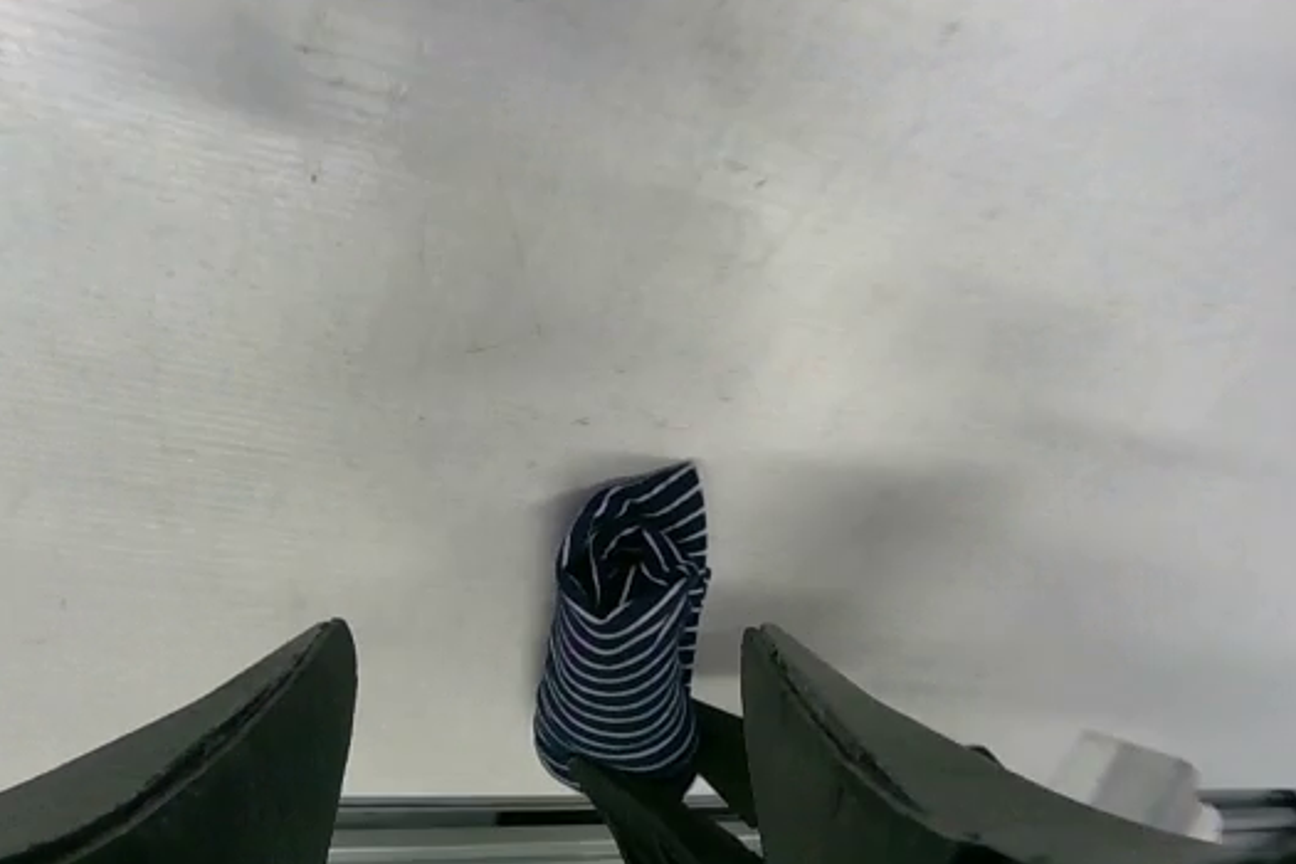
Do you know how wide the striped cloth is?
0.05 meters
Could you tell me how long the striped cloth is in the real world?
0.09 meters
